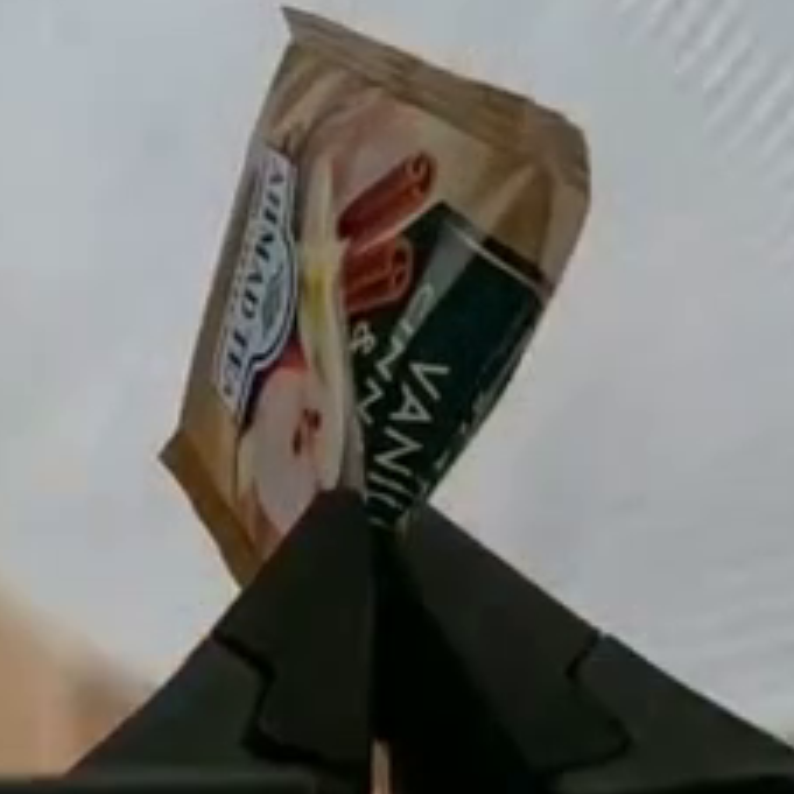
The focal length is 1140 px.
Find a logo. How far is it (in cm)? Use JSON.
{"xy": [260, 299], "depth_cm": 12.9}
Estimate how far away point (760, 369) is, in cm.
20.0
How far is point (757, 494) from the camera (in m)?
0.198
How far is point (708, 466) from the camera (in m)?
0.201
